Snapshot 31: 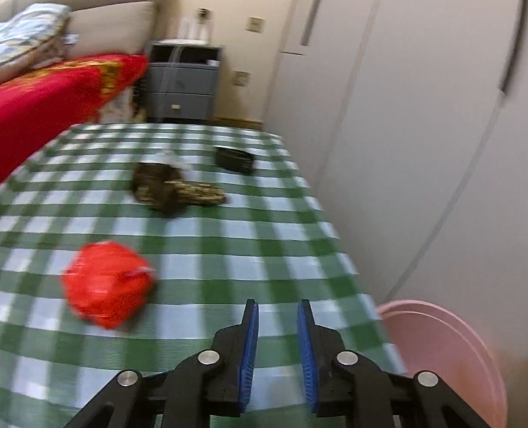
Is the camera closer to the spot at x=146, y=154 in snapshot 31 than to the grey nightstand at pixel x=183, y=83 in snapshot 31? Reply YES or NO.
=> YES
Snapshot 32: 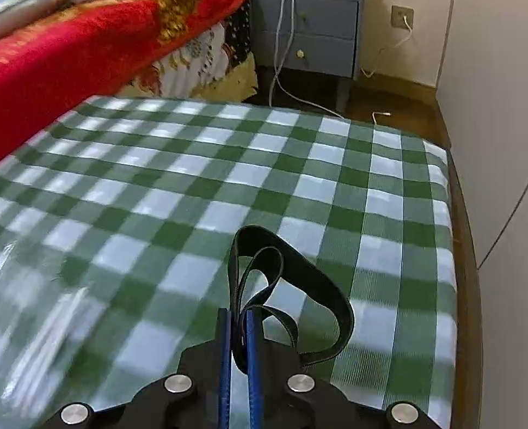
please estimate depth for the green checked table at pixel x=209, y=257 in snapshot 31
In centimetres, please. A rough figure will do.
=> ~24 cm
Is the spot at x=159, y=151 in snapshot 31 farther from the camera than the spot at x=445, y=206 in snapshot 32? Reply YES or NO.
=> YES
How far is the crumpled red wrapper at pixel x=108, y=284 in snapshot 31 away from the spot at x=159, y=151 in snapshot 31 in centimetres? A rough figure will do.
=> ~31 cm
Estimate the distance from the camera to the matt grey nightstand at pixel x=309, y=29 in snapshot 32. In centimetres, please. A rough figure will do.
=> ~86 cm
